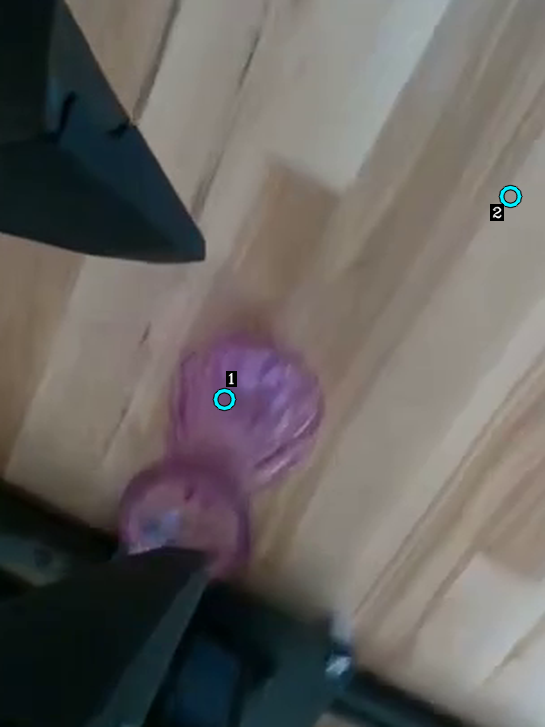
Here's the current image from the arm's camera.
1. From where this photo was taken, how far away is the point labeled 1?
27 cm
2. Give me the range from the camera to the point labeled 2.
22 cm
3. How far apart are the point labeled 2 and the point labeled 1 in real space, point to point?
15 cm
